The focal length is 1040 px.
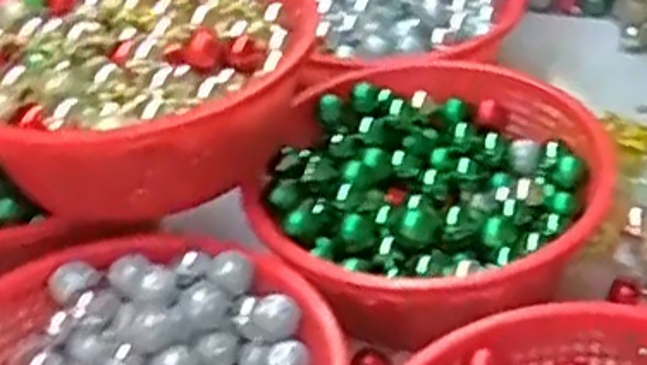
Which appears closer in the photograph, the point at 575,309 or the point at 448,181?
the point at 575,309

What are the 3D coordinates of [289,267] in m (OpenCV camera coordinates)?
(-0.030, 0.076, 0.931)

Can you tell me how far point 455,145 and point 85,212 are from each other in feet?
1.296

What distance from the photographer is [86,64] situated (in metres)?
1.003

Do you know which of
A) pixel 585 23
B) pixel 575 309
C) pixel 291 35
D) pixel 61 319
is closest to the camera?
pixel 575 309

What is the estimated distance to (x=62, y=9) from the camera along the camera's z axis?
3.599 feet

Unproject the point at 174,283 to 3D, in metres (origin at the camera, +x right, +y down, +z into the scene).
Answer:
(-0.130, 0.088, 0.922)

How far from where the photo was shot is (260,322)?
0.895m

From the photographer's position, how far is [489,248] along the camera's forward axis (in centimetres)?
94.9

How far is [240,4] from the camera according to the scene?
42.70 inches

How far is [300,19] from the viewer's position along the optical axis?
3.482 ft

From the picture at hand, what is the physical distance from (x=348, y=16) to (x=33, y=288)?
0.532 metres

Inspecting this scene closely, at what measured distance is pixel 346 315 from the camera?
988 mm

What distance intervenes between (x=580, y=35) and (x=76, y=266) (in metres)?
0.780

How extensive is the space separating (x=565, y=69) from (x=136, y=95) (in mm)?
690

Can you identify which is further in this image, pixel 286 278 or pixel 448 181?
pixel 448 181

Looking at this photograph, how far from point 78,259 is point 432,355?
0.336 meters

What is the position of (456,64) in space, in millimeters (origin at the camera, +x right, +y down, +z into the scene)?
(150, -133, 1155)

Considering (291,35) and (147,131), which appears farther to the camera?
(291,35)

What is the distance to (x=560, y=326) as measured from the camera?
846 millimetres

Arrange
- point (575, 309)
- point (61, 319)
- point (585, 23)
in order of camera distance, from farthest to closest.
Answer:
point (585, 23), point (61, 319), point (575, 309)

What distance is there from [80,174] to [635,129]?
0.655 m

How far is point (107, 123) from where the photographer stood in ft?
2.979
